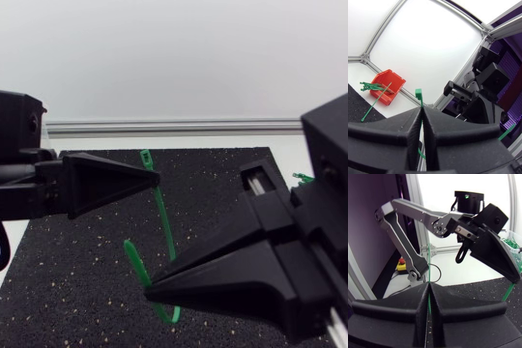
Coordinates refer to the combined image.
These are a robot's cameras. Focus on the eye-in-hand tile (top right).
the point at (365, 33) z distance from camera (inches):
23.6
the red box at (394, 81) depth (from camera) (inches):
27.2
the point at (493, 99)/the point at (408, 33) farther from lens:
point at (408, 33)
